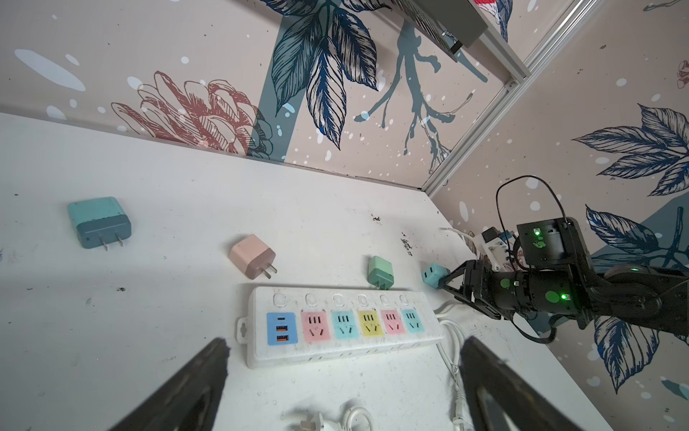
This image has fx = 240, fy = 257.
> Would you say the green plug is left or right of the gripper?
Right
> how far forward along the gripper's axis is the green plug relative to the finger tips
27.4 cm
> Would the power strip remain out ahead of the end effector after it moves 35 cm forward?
No
